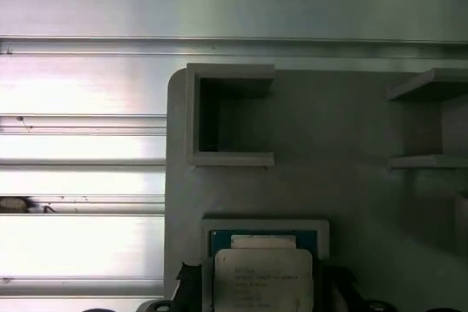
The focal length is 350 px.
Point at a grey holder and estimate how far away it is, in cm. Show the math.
Pixel: (466, 105)
Edge pixels: (453, 69), (453, 167)
Span in the image = 167 - 69 = 98 px
Physical span ≈ 3.8 cm
Distance from the camera = focal length · physical span / span in the image = 350 · 3.8 / 98 = 13.6 cm
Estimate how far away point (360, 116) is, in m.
0.168
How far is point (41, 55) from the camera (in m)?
0.174
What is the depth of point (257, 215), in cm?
16.5
